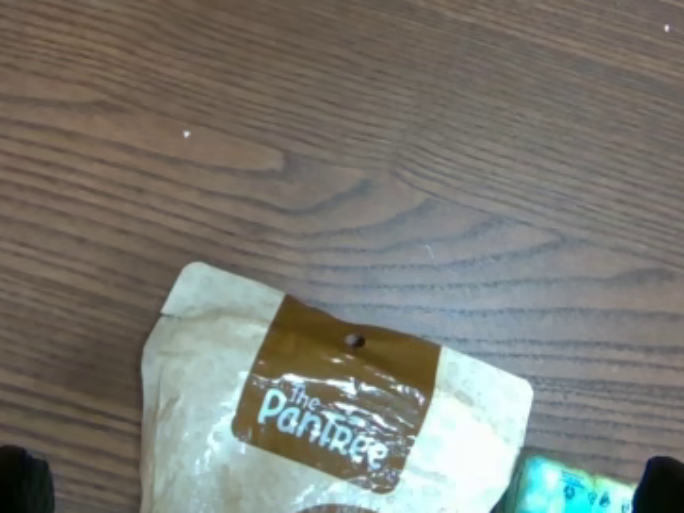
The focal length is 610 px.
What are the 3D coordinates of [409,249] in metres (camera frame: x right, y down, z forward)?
(0.030, -0.003, 0.272)

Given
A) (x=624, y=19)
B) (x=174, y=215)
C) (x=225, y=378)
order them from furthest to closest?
(x=624, y=19), (x=174, y=215), (x=225, y=378)

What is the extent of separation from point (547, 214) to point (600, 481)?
117 mm

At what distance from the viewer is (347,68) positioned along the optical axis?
285 mm

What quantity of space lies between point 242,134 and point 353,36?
0.234ft

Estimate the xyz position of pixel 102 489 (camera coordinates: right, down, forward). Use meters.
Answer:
(-0.096, 0.093, 0.242)

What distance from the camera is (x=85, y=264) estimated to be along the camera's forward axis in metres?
0.26

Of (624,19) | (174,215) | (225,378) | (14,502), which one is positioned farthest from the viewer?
(624,19)

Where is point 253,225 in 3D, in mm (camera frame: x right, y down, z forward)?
(-39, -13, 267)

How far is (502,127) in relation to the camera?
11.33 inches

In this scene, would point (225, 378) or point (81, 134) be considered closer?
point (225, 378)

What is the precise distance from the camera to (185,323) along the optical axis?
0.789 feet

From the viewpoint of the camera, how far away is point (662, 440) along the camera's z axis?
0.881ft

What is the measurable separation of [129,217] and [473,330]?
15.7 cm

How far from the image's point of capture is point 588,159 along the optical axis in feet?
0.95

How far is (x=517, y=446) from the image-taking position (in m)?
0.25

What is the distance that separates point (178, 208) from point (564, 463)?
20.0 centimetres

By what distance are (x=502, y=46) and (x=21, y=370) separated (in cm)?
25.9

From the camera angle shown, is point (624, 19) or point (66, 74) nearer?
point (66, 74)

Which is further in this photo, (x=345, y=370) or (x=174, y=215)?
(x=174, y=215)

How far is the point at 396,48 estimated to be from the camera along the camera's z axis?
0.29m

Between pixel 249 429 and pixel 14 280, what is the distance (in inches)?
4.71

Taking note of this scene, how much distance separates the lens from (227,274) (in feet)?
0.85
